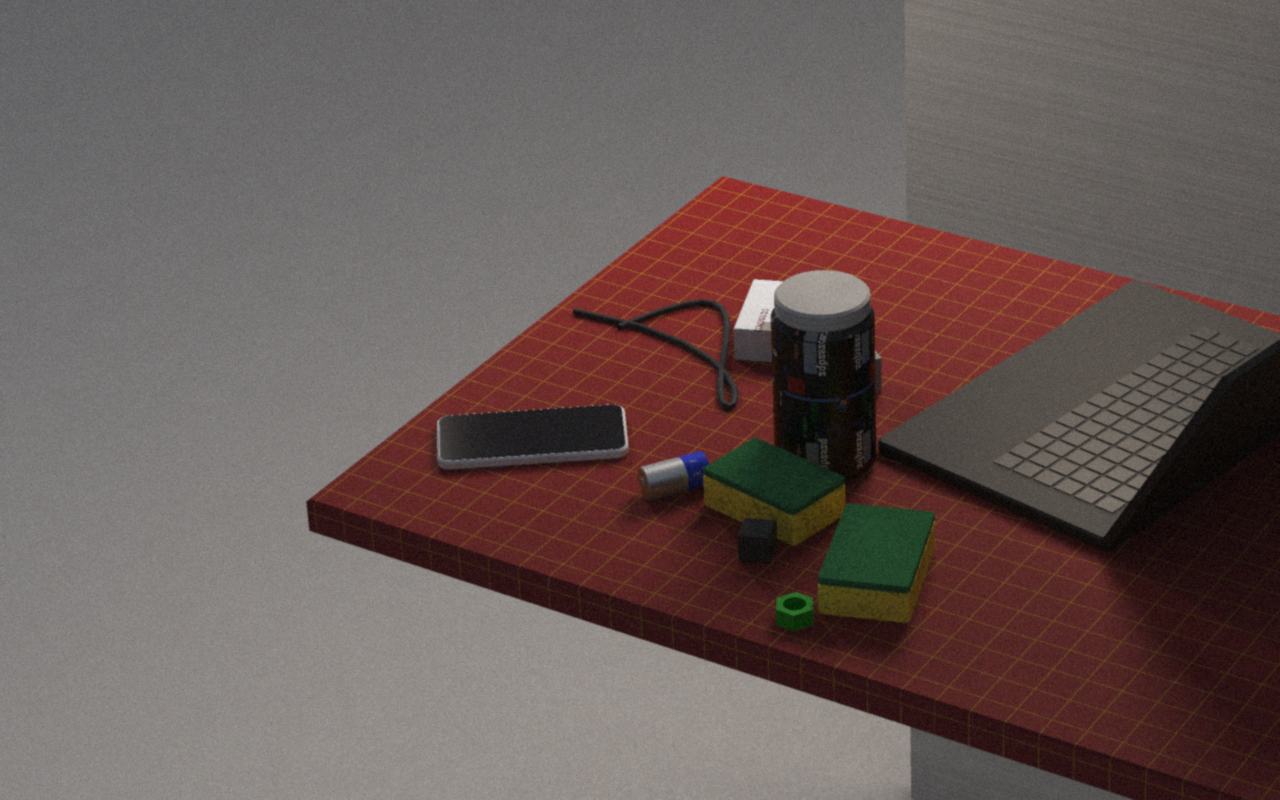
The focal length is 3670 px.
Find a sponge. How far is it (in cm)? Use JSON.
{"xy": [876, 563], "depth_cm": 259.9}
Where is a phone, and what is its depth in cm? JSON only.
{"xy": [531, 437], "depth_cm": 281.3}
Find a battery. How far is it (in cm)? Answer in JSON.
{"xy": [672, 476], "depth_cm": 273.3}
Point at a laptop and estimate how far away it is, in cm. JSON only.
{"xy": [1105, 416], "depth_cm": 279.3}
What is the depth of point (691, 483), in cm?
274.0
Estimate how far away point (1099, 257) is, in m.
3.45
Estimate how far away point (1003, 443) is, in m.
2.77
